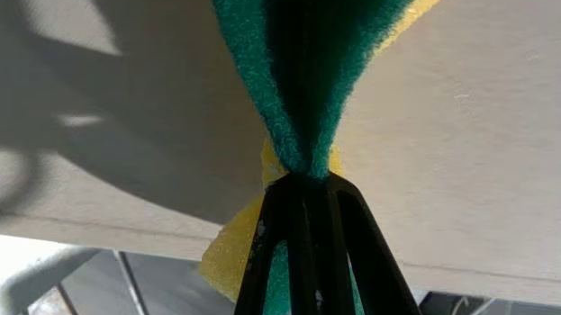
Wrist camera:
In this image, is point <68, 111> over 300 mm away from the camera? No
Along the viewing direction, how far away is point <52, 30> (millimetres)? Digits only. 167
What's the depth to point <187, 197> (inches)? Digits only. 7.4
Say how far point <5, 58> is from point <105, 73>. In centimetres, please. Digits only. 3.1
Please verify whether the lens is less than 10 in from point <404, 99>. Yes
